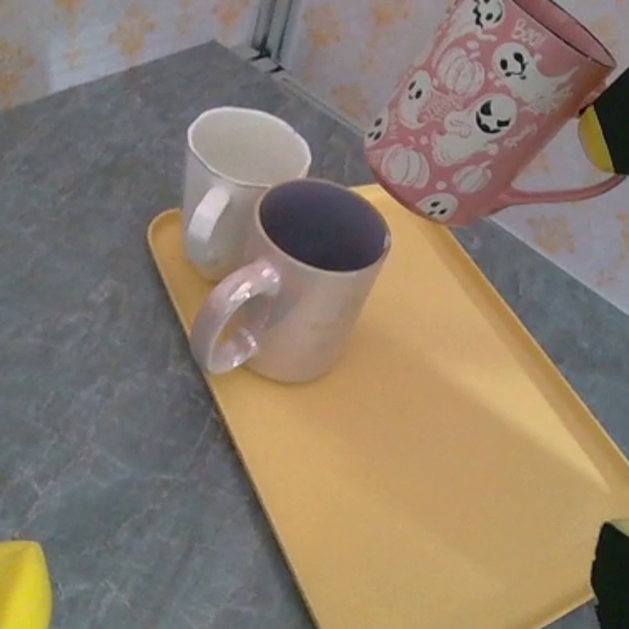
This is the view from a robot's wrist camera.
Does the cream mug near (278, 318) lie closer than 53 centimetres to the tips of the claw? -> Yes.
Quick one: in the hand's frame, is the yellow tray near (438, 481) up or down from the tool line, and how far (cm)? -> The gripper should go 22.1 centimetres down.
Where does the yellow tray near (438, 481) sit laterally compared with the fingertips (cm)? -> Probably 8.1 centimetres right.
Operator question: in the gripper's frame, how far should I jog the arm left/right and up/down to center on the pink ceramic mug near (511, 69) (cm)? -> Shift 9.0 centimetres right and 4.1 centimetres up.
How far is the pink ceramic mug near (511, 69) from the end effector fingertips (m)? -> Roughly 0.279 metres.
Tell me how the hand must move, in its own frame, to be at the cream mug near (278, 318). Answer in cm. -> Move the gripper 2.5 centimetres left, 10.8 centimetres down and 29.4 centimetres forward.
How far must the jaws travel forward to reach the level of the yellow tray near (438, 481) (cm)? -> Roughly 27.8 centimetres.
